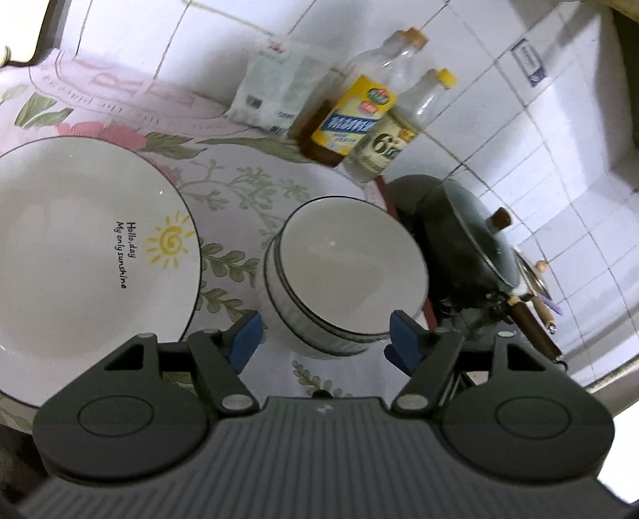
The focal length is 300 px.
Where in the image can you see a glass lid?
[481, 225]

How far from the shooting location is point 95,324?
0.471ft

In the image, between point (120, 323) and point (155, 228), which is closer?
point (120, 323)

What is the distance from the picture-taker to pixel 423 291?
21.9 cm

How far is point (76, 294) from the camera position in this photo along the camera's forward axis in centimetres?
14.4

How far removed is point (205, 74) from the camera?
14.41 inches

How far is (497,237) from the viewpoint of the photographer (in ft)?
1.60

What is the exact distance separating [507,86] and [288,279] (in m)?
0.56

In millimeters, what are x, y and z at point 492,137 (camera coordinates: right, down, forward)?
(371, -236, 542)

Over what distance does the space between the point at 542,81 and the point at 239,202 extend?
0.63 meters

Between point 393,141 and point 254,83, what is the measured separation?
0.24 metres

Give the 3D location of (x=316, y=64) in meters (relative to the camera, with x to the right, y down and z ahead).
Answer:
(-0.009, -0.257, 0.369)

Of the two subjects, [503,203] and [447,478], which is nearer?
[447,478]

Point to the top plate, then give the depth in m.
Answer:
[80,247], 0.161 m

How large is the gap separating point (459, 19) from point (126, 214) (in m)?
0.51

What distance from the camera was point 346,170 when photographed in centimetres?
51.0

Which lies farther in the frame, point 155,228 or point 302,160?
point 302,160

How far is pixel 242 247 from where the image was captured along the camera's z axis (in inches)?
11.27

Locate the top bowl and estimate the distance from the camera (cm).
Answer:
[351,256], 23.0 cm

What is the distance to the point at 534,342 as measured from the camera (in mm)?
336
